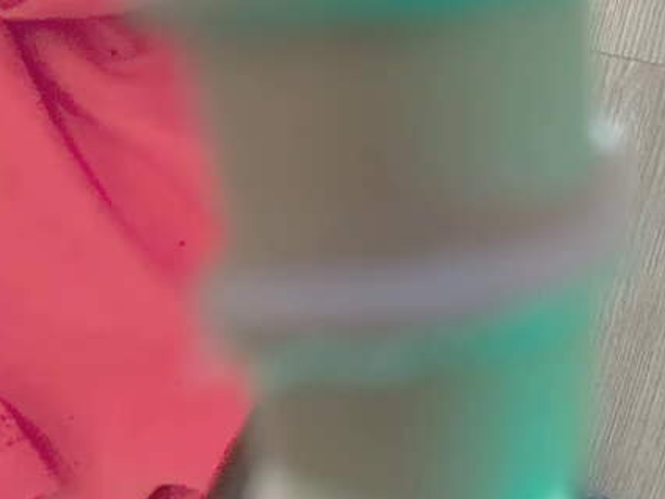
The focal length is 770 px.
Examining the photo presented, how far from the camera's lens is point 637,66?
0.380 m

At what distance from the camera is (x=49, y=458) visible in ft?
0.570

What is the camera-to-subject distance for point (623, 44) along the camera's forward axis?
14.89 inches

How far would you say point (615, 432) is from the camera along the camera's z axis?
0.419 meters

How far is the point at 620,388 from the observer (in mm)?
413

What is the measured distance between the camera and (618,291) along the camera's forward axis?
0.403 m

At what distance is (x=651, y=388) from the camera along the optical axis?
410 millimetres
